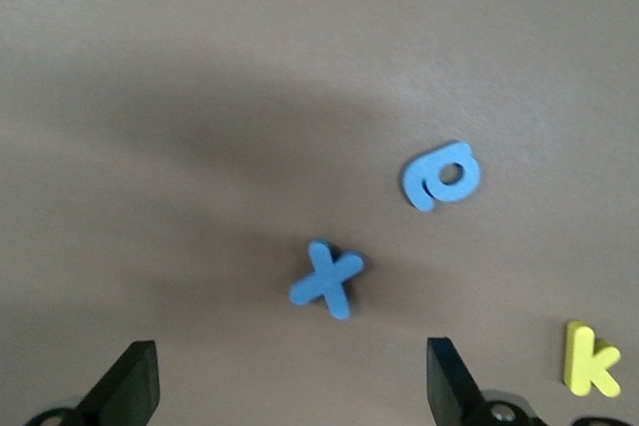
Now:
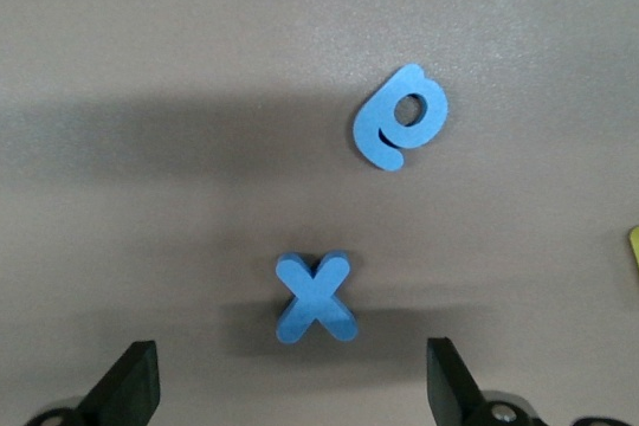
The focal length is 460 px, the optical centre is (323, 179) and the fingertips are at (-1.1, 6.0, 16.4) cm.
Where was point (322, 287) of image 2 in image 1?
[336, 273]
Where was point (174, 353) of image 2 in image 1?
[201, 292]
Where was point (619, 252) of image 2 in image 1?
[555, 333]
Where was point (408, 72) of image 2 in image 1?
[461, 148]
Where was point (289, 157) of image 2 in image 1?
[350, 171]
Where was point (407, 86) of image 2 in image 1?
[456, 157]
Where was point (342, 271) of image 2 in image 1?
[355, 268]
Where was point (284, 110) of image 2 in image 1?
[359, 137]
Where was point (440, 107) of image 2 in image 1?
[473, 180]
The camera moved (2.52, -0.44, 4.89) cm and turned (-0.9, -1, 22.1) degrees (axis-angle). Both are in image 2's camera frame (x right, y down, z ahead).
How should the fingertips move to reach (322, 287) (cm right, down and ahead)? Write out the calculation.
In image 1: (336, 273)
Lens distortion: small
Without the rotation = (336, 273) rotated by (0.9, 1, -22.1) degrees = (377, 252)
Parallax in x = 377 - 322 = 55 px
Pixels from centre = 377 - 323 = 54 px
Depth = (focal length × move right - pixels from centre × move ahead) / parallax = (460 × 2.52 - 54 × 4.89) / 55 = (1159.2 - 264.06) / 55 = 895.14 / 55 = 16.3 cm
Right of the camera = (x - centre x) × depth / focal length = (322 - 323) × 16.3 / 460 = 0.0 cm
Down from the camera = (y - centre y) × depth / focal length = (287 - 179) × 16.3 / 460 = 3.8 cm
From the fingertips = (right, down, depth) - fingertips = (0.0, 3.8, 16.3) - (-1.1, 6.0, 16.4) = (1.1, -2.2, -0.1) cm
Between the fingers? no
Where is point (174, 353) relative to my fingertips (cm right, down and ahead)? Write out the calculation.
In image 1: (201, 292)
Lens distortion: small
Without the rotation = (201, 292) rotated by (0.9, 1, -22.1) degrees = (259, 320)
Parallax in x = 259 - 174 = 85 px
Pixels from centre = 259 - 323 = -64 px
Depth = (focal length × move right - pixels from centre × move ahead) / parallax = (460 × 2.52 - (-64) × 4.89) / 85 = (1159.2 - (-312.96)) / 85 = 1472.16 / 85 = 17.3 cm
Right of the camera = (x - centre x) × depth / focal length = (174 - 323) × 17.3 / 460 = -5.6 cm
Down from the camera = (y - centre y) × depth / focal length = (353 - 179) × 17.3 / 460 = 6.5 cm
From the fingertips = (right, down, depth) - fingertips = (-5.6, 6.5, 17.3) - (-1.1, 6.0, 16.4) = (-4.5, 0.5, 0.9) cm
Between the fingers? maybe
